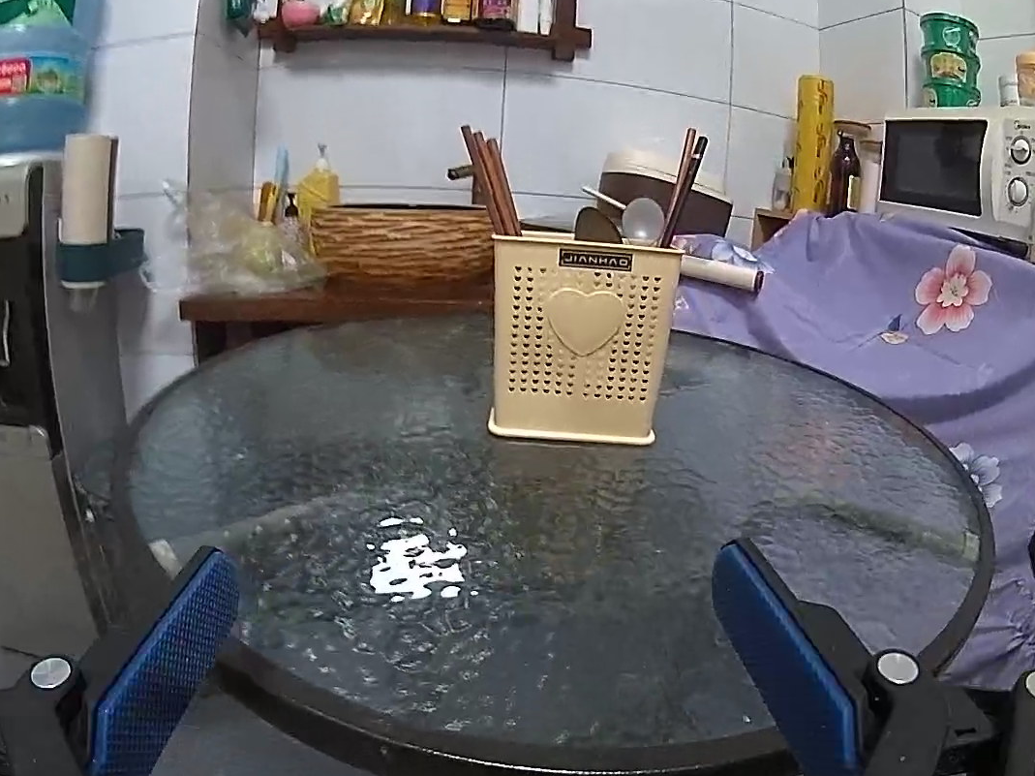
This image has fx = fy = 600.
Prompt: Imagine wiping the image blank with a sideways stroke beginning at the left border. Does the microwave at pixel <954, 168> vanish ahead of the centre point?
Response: no

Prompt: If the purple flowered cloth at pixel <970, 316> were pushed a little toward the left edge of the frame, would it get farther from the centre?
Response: no

